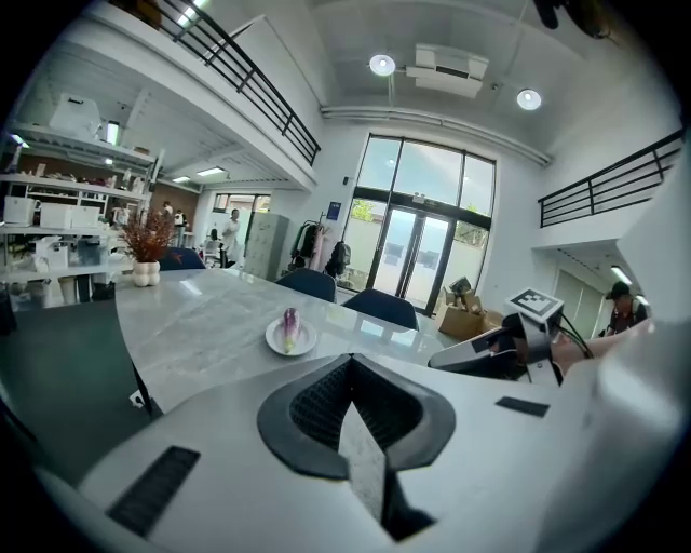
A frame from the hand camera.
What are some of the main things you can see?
Table, plate with a purple item, chairs, vase, shelves, glass doors, people
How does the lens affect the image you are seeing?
The view has strong fisheye distortion, with curved lines and dark corners.
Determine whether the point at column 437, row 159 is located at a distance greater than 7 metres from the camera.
No
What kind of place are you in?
A bright, high-ceilinged indoor workspace with railed upper levels
